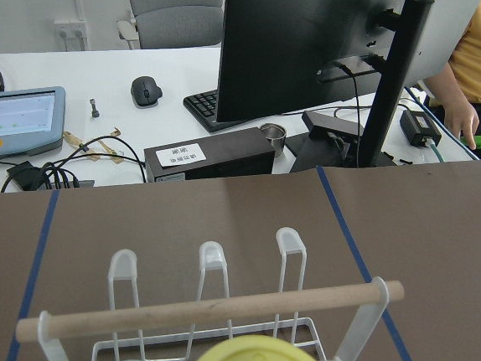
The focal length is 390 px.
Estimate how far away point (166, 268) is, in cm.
47.3
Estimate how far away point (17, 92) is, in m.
0.889
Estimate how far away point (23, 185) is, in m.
0.691
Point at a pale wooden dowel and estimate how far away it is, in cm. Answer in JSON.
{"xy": [73, 325], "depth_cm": 23.4}
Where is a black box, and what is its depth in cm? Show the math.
Position in the image: (243, 152)
Opposite edges: (146, 159), (273, 149)
Size in the image = sqrt((273 - 146)^2 + (159 - 149)^2) = 127 px
Actual size: about 23.0 cm
Distance = focal length * actual size / size in the image = 390 * 23.0 / 127 = 70.6 cm
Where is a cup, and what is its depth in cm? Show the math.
Position in the image: (274, 132)
Opposite edges: (269, 123), (283, 149)
Size in the image = sqrt((283 - 269)^2 + (149 - 123)^2) = 30 px
Actual size: about 6.1 cm
Distance = focal length * actual size / size in the image = 390 * 6.1 / 30 = 79.3 cm
